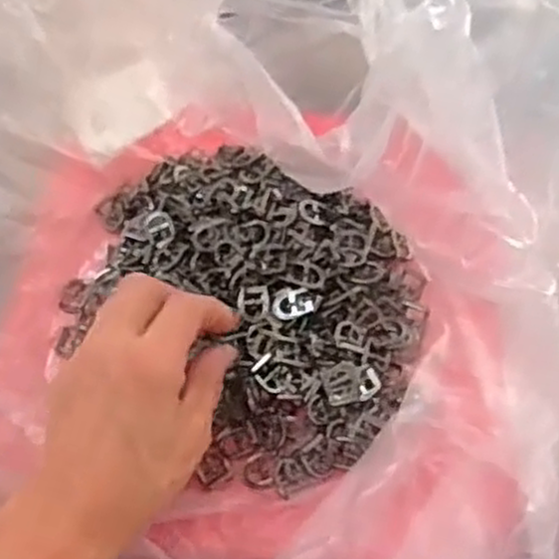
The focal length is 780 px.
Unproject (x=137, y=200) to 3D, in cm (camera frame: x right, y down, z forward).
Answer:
(-8.7, -4.8, 48.6)

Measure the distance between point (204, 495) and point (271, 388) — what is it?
0.213ft

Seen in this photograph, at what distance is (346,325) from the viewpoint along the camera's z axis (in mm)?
427

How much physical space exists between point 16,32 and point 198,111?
0.110 metres

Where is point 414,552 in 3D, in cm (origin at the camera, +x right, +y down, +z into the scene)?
(6.1, 12.4, 34.9)

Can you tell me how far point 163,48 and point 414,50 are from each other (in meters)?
0.199

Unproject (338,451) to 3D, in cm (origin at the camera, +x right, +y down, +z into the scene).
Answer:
(3.0, 8.8, 39.4)

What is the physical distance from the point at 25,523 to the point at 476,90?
267 mm

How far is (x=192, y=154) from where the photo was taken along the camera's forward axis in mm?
508

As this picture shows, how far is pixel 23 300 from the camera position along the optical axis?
1.465ft

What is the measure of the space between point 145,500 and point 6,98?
0.839ft

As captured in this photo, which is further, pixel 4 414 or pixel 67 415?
pixel 4 414

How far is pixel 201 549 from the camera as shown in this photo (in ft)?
1.247

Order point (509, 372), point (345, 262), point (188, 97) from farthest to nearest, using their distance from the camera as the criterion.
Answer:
1. point (188, 97)
2. point (345, 262)
3. point (509, 372)

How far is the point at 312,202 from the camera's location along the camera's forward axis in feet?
1.537

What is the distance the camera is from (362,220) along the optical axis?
460mm

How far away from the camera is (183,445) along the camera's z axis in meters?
0.335

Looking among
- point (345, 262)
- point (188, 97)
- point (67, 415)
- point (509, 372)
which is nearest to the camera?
point (67, 415)

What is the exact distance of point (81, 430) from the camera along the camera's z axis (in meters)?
0.325

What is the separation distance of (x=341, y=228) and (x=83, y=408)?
19.3 centimetres

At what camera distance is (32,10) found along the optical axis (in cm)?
45.2

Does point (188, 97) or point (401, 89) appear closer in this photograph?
point (401, 89)

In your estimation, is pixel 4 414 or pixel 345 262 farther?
pixel 345 262
